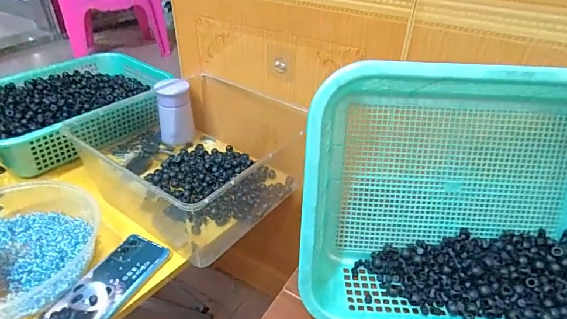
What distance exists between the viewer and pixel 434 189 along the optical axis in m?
0.488

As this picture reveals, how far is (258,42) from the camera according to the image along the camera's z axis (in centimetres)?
67.5

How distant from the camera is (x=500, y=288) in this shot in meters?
0.457

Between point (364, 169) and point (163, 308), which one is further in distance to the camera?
point (163, 308)

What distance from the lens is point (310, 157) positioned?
1.250ft

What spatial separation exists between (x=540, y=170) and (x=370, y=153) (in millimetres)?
225

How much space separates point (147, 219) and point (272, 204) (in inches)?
8.01

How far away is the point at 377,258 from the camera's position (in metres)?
0.500

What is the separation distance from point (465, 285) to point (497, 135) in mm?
193

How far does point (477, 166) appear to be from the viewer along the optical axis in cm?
48.5

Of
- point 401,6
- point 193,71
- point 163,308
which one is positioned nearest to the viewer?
point 401,6

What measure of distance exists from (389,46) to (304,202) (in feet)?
0.977

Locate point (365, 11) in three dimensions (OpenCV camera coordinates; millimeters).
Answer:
(121, -220, 552)

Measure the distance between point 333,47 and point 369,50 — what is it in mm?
61

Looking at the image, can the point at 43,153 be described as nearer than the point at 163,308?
Yes

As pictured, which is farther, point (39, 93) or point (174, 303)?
point (174, 303)

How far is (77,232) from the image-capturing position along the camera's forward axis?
56.4 cm

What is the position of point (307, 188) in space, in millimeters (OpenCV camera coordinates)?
(25, 30, 389)

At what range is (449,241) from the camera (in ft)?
1.614

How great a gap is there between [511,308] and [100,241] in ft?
1.882

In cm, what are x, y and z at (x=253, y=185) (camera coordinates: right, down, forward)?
(-5.6, 4.8, 69.1)

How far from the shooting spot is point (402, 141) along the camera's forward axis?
0.479 meters

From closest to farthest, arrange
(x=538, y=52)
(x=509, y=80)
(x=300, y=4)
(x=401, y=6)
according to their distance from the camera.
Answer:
(x=509, y=80), (x=538, y=52), (x=401, y=6), (x=300, y=4)
